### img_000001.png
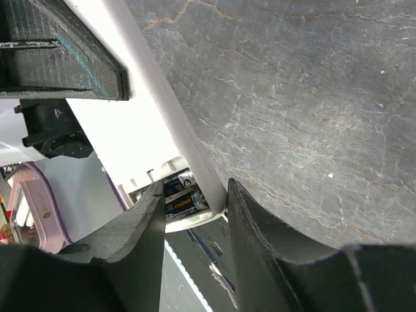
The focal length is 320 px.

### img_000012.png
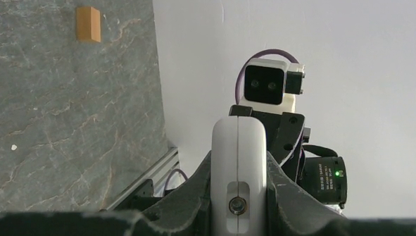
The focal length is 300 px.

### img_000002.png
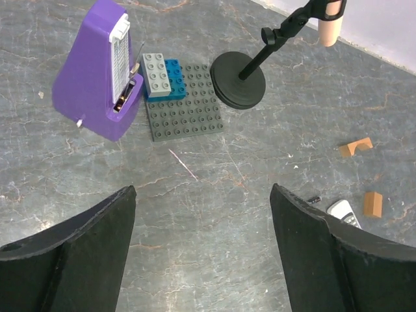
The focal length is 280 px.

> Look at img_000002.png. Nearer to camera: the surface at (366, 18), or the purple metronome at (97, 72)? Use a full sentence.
Of the two, the surface at (366, 18) and the purple metronome at (97, 72), the one nearest the camera is the purple metronome at (97, 72).
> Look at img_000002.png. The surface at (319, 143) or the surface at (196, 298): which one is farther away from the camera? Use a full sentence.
When the surface at (319, 143) and the surface at (196, 298) are compared by camera distance, the farther is the surface at (319, 143).
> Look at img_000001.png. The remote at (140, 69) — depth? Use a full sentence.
Looking through the camera, the remote at (140, 69) is about 0.129 m away.
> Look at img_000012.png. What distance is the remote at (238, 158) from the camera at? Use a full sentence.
The remote at (238, 158) appears at a camera distance of 0.096 m.
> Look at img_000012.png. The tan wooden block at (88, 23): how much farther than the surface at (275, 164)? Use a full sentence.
The range offset of the tan wooden block at (88, 23) beyond the surface at (275, 164) is 0.353 m.
